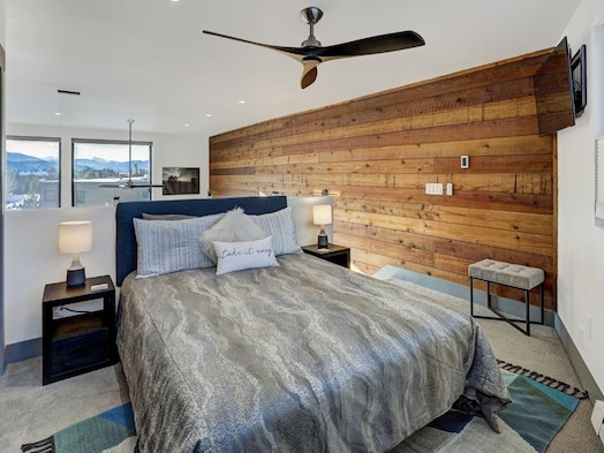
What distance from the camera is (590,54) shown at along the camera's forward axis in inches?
86.0

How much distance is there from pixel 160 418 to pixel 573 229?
2.95 m

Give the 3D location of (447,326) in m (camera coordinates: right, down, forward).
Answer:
(0.76, 0.52, 1.87)

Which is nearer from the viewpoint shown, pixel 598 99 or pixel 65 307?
pixel 598 99

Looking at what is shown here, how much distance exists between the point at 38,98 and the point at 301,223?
4245 mm

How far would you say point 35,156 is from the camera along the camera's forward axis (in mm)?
7744

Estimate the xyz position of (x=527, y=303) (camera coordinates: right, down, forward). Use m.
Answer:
(1.93, 0.66, 3.05)

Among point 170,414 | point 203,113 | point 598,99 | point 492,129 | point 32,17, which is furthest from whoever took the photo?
point 203,113

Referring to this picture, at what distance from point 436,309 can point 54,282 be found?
2724mm

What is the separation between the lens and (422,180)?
425cm

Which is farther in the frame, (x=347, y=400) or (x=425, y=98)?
(x=425, y=98)

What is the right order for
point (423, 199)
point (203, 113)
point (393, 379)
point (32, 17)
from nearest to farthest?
point (393, 379), point (32, 17), point (423, 199), point (203, 113)

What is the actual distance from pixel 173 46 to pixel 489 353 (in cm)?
332

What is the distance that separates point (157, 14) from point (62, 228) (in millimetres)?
1649

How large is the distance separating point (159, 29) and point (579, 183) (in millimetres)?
3284

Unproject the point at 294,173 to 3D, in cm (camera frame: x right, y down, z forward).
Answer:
(-12, -92, 630)

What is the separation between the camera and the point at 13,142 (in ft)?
24.8

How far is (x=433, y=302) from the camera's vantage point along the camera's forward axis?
2106 millimetres

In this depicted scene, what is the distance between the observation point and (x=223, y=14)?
2.54m

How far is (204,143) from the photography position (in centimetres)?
926

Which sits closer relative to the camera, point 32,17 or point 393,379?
point 393,379

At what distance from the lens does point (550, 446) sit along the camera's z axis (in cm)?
181

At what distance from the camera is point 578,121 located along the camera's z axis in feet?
8.18
